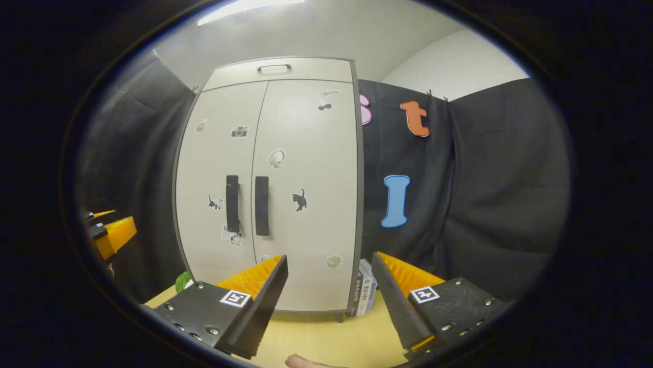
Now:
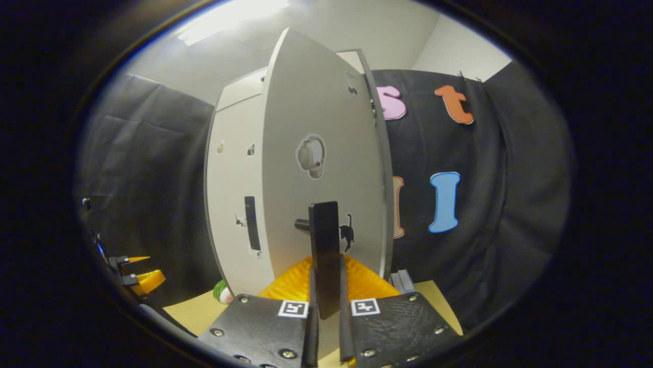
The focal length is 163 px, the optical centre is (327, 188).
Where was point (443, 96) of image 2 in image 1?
[406, 110]
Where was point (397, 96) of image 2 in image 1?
[366, 105]
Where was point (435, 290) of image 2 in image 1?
hidden
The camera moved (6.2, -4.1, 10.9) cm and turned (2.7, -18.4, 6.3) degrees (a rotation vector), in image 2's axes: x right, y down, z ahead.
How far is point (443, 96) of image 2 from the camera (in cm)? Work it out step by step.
Same point in image 1: (406, 110)
Lens distortion: too large to triangulate
Estimated depth: about 47.0 cm
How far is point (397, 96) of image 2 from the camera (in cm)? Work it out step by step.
Same point in image 1: (366, 105)
Lens distortion: too large to triangulate
Estimated depth: about 55.9 cm
